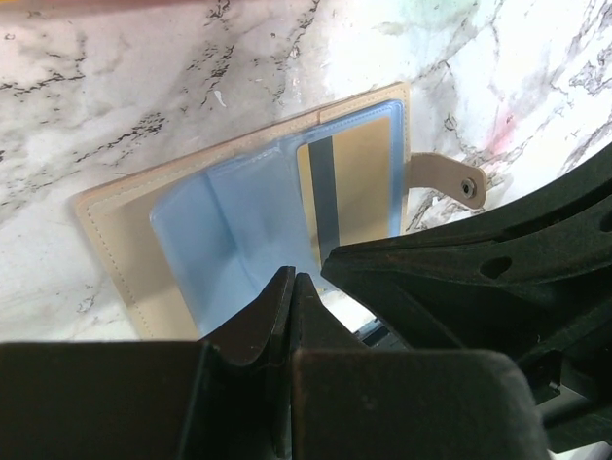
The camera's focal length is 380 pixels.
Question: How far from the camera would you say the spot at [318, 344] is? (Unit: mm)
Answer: Approximately 79 millimetres

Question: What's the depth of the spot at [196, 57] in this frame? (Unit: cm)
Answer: Approximately 13.1 centimetres

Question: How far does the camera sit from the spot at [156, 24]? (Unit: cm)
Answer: Approximately 12.0 centimetres

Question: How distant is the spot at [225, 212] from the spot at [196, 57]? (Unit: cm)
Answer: Approximately 5.9 centimetres

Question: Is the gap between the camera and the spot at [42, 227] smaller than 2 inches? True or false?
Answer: False

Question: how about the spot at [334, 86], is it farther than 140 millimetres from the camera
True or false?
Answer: True

